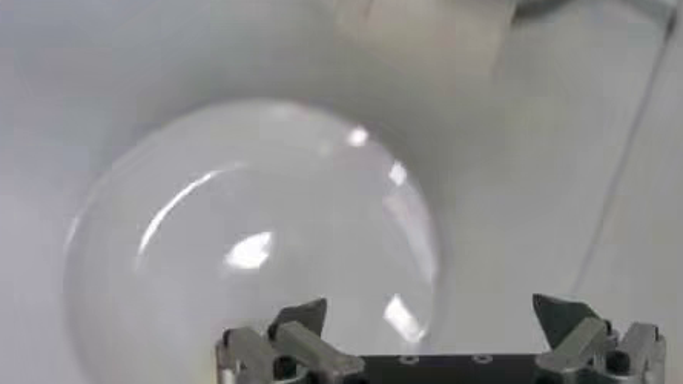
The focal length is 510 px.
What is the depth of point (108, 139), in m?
0.402
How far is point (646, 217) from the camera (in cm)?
59.7
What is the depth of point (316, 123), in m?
0.434
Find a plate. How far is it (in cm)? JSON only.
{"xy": [246, 261], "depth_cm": 44.6}
